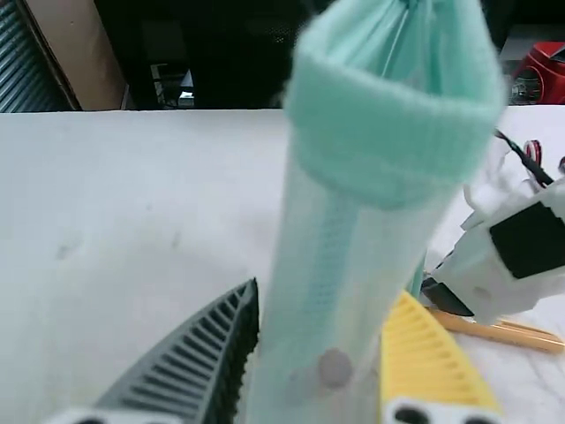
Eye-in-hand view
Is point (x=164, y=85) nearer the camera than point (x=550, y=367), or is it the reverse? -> Going with point (x=550, y=367).
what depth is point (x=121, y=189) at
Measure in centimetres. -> Approximately 35.5 centimetres.
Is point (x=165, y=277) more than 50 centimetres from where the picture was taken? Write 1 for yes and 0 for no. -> 0
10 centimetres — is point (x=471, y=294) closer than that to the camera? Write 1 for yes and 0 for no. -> 0
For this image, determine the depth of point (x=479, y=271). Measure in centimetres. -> Maybe 19.8 centimetres.
